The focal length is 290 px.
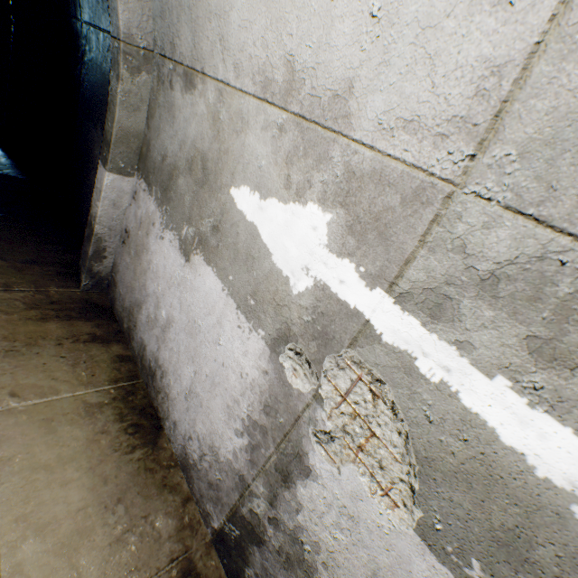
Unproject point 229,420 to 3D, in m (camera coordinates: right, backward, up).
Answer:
(-0.34, -1.66, -0.75)

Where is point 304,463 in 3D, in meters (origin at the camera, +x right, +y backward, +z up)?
(0.07, -1.29, -0.78)

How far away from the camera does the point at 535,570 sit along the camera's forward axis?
0.76 metres

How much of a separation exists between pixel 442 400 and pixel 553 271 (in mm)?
470

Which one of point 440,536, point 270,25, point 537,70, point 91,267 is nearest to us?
point 537,70

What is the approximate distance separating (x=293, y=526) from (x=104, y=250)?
280cm

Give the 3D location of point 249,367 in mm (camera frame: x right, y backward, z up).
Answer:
(-210, -1543, -417)

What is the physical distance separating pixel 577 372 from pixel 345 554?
108 cm

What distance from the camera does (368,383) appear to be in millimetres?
1080

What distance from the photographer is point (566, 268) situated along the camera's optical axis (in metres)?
0.68

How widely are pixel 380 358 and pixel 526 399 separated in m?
0.41

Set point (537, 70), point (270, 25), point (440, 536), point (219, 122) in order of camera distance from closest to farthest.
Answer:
point (537, 70) → point (440, 536) → point (270, 25) → point (219, 122)

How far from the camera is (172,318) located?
6.95ft

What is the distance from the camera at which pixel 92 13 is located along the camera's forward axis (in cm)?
316

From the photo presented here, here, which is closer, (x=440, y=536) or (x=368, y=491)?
(x=440, y=536)

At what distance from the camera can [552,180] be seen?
0.68 meters

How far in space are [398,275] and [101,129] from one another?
3.80 m

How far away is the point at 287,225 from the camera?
133cm

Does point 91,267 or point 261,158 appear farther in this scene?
point 91,267

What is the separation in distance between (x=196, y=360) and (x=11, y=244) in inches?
107

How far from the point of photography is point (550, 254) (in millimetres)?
698

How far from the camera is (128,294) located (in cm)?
268

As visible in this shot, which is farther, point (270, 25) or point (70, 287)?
point (70, 287)
